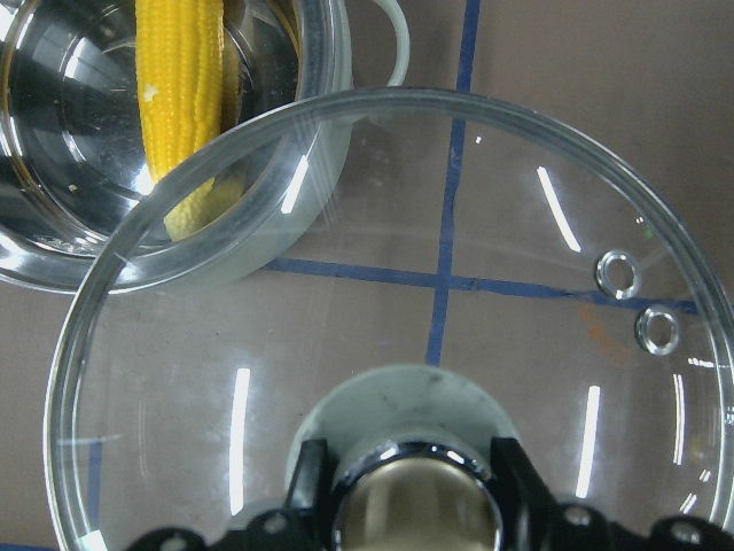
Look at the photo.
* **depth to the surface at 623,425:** 348 millimetres
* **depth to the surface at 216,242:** 251 millimetres
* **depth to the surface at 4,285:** 390 millimetres
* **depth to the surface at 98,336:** 187 millimetres
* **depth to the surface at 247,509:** 342 millimetres
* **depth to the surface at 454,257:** 384 millimetres
